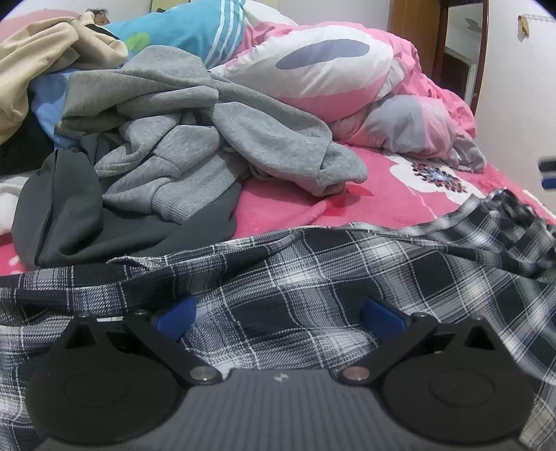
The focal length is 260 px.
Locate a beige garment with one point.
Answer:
(45, 56)

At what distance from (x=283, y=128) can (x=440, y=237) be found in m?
0.226

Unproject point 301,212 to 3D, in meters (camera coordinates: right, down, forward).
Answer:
(0.022, -0.025, 0.255)

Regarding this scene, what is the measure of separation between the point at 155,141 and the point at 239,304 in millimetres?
181

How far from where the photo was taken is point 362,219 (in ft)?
0.863

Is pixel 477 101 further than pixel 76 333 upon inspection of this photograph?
Yes

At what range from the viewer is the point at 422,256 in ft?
0.554

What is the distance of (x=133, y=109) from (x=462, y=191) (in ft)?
1.766

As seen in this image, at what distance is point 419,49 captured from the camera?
177.6 cm

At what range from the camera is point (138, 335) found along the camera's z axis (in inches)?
2.86

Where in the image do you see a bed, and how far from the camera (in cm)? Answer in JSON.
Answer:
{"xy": [285, 205], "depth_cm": 27.0}

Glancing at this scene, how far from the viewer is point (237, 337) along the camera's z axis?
12.4 cm

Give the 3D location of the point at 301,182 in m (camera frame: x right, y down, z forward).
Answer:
(0.023, -0.058, 0.267)

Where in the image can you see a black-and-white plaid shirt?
[313,284]

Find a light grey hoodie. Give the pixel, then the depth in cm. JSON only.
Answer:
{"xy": [195, 139], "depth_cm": 24.5}

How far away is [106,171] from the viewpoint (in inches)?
7.70

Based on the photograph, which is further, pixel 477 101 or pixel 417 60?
pixel 477 101

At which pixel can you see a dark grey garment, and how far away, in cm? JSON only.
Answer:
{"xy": [66, 212], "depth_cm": 15.3}

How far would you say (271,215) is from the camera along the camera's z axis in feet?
0.818

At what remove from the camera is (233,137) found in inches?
10.60

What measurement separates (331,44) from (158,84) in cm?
36.0
